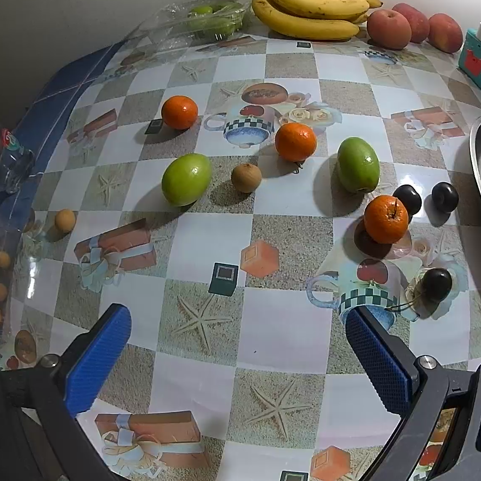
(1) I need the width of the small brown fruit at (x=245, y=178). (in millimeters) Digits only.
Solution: 25
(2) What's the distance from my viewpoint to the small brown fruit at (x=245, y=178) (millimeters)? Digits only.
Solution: 205
